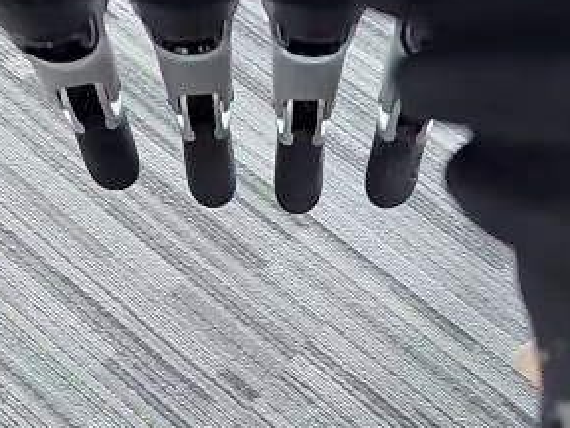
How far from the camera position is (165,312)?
630 mm

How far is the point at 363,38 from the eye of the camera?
0.919 meters

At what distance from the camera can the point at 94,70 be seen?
13.4 centimetres

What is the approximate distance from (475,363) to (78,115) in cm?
60.8

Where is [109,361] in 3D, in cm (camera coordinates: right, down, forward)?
(-17.6, 14.8, 58.9)

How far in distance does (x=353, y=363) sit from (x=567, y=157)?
2.010ft

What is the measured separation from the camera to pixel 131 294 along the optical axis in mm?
635

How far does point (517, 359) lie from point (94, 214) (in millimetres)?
485

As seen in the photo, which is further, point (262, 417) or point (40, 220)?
point (40, 220)

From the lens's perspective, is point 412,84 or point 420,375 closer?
point 412,84

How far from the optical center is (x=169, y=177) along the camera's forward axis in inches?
28.63

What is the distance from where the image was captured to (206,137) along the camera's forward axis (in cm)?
18.2

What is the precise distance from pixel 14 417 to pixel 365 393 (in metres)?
0.349

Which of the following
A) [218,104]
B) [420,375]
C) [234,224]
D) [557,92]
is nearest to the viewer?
[557,92]

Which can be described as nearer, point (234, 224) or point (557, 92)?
point (557, 92)

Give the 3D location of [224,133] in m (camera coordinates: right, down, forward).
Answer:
(-0.018, -0.023, 0.184)

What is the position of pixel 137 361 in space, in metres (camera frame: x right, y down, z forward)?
(-0.150, 0.149, 0.594)

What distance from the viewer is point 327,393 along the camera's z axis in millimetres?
612

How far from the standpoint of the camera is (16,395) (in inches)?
21.85

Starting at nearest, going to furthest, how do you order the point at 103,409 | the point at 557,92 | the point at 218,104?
the point at 557,92, the point at 218,104, the point at 103,409

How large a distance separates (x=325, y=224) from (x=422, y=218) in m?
0.127

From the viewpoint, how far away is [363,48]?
2.982ft

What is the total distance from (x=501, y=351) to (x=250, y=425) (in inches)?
11.99
